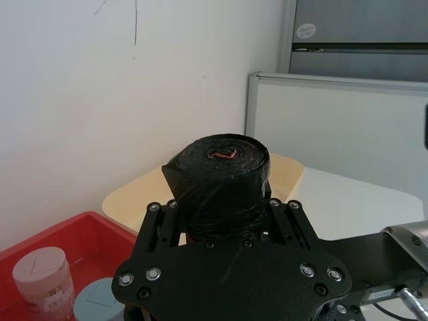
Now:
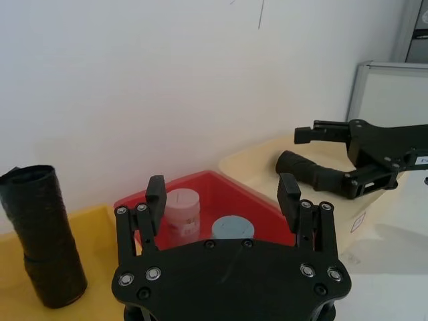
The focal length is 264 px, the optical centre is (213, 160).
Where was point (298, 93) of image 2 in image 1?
[192, 107]
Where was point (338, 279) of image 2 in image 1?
on the gripper
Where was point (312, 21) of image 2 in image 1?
[196, 34]
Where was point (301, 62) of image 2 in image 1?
[191, 76]
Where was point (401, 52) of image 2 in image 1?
[285, 63]
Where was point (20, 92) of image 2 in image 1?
out of view
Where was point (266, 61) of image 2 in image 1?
[149, 78]
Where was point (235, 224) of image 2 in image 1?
[107, 290]
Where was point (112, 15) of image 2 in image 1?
out of view
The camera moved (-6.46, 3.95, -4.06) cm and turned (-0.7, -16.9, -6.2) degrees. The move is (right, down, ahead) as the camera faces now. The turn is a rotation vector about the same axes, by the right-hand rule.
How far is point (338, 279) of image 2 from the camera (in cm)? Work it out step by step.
Match in image 1: it moves with the camera, so can't triangulate
Depth by eye ≈ 10.7 cm
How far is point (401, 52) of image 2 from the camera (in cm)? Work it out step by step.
Match in image 1: (285, 63)
Lens distortion: small
Without the rotation = (285, 63) rotated by (0.7, 16.9, 6.2) degrees = (392, 59)
Shift in x = 392 − 401 = -9 px, too small to triangulate
Depth by eye ≈ 86.4 cm
